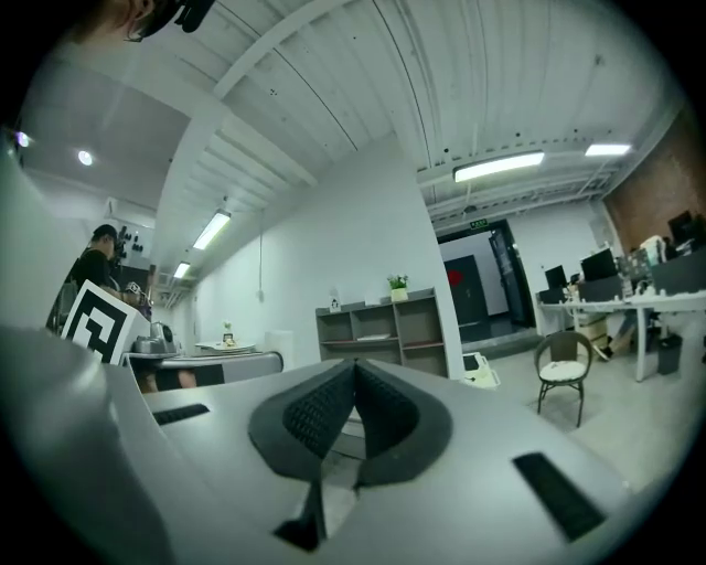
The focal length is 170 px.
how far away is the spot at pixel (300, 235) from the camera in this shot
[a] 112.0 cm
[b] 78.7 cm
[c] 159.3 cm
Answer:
c
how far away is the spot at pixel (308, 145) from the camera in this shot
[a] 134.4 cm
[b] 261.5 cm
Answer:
a
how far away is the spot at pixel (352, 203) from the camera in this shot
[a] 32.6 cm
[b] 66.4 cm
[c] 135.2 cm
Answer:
c
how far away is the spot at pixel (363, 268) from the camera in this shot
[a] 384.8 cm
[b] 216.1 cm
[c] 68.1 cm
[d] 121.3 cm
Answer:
d
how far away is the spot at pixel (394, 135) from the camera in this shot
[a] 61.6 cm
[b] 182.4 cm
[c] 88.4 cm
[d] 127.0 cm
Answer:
d
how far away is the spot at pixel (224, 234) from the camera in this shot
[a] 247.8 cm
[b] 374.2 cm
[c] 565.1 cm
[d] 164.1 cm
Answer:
a
